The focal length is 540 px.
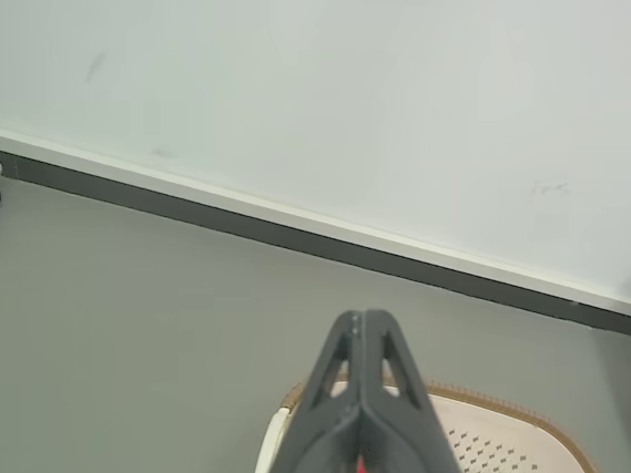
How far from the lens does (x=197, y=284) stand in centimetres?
68.5

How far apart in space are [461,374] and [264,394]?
0.259 meters

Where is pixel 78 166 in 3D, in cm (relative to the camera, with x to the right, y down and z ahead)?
(-29.3, -8.4, 71.8)

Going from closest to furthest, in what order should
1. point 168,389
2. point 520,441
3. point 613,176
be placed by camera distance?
point 520,441 < point 168,389 < point 613,176

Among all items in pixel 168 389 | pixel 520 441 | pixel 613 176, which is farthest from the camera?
pixel 613 176

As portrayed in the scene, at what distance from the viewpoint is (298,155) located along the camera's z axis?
2.272 feet

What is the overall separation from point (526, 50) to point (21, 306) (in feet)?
1.983

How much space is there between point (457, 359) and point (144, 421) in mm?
392

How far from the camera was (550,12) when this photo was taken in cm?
56.6

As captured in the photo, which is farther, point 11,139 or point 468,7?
point 11,139

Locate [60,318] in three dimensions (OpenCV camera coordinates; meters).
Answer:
(-0.271, 0.090, 0.596)

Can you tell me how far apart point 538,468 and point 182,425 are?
1.152 feet

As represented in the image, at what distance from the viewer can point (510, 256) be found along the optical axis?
752 millimetres

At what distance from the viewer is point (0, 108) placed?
0.695 metres

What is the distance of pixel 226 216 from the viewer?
75.7 cm

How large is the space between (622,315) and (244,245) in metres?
0.576

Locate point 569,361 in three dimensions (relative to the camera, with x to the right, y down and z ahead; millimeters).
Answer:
(370, 181, 741)

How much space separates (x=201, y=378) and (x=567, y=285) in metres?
0.531

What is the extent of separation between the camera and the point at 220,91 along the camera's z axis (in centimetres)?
65.3

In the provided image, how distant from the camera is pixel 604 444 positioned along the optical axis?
2.083 feet

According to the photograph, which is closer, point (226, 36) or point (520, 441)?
point (520, 441)

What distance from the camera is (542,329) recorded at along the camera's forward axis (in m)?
0.780

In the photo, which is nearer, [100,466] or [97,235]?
[100,466]
